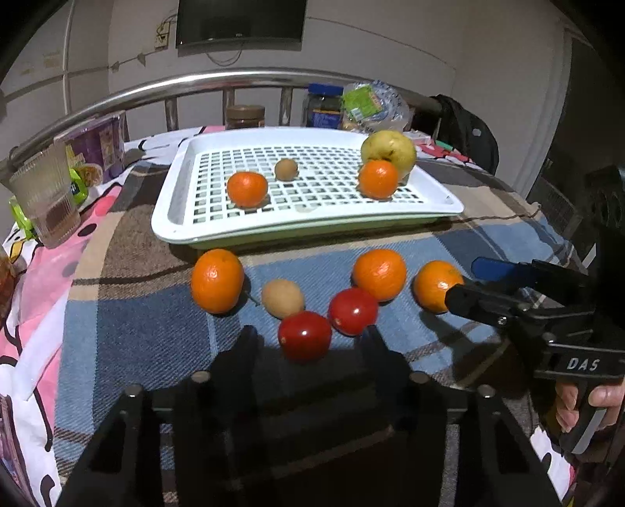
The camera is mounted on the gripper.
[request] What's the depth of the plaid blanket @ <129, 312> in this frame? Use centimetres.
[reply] 13.2 cm
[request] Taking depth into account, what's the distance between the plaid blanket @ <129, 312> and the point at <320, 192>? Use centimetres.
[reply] 20.9 cm
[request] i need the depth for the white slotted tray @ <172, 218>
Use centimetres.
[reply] 16.5 cm
